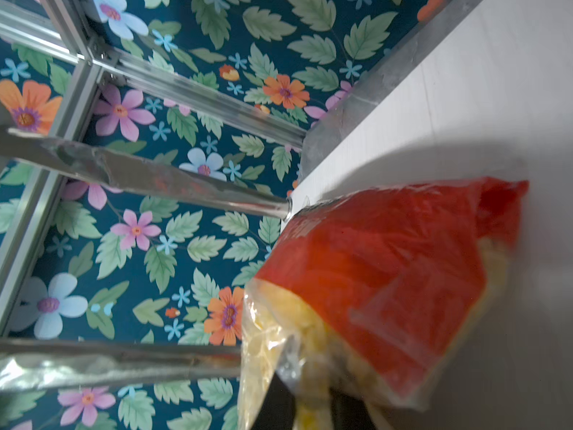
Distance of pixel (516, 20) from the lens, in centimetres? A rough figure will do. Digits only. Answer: 10
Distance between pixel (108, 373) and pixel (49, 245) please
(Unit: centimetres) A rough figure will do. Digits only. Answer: 32
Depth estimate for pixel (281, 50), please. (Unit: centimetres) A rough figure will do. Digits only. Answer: 36
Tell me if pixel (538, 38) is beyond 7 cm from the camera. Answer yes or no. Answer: yes
